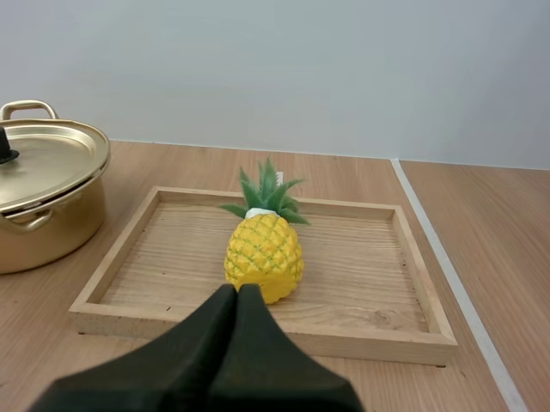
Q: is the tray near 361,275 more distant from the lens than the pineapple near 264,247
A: yes
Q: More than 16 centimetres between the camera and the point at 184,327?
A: no
